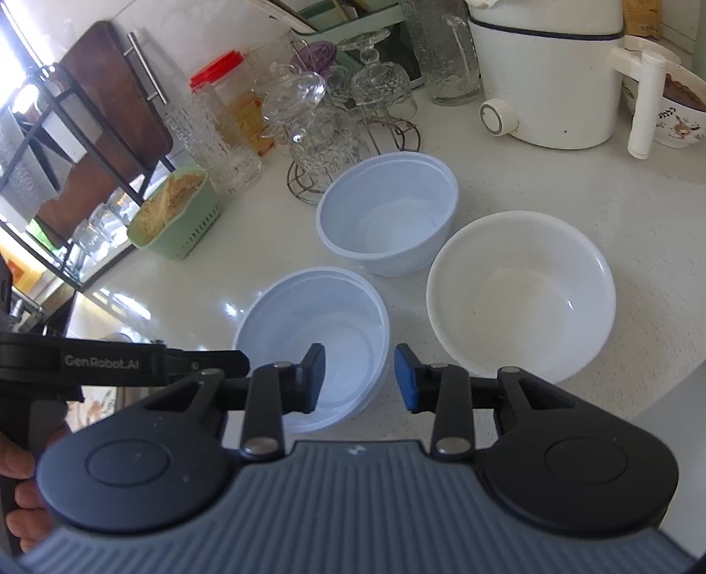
- white electric cooker (x, y): 547,70
- cream-white bowl (x, y): 520,291
- nearer item, pixel 361,298 vs pixel 555,157: pixel 361,298
